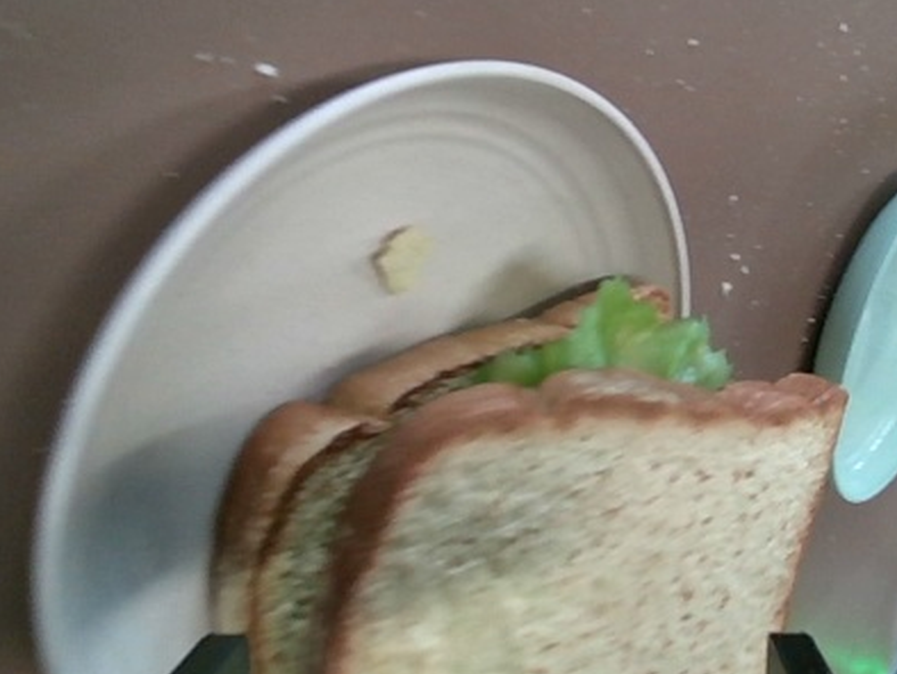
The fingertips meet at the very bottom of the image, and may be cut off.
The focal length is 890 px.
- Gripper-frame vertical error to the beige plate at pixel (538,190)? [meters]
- Move 0.09 m up.
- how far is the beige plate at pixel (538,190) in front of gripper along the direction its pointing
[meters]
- Close to 0.09 m.
